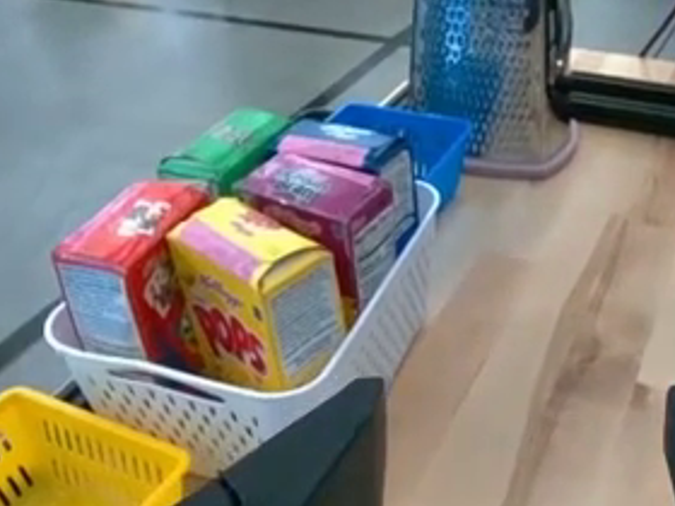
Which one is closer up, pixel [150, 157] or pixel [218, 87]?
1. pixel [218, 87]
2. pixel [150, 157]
2
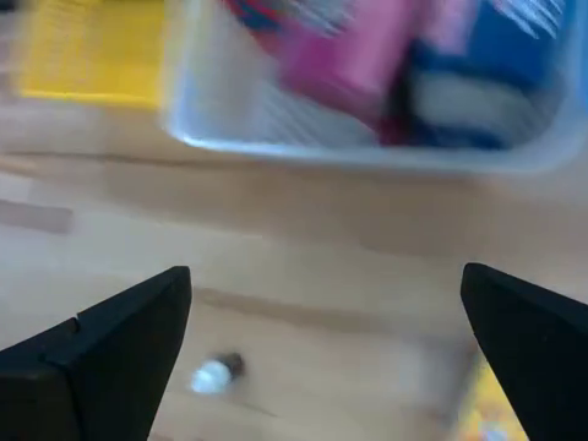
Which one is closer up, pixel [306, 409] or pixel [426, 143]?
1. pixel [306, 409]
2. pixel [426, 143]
2
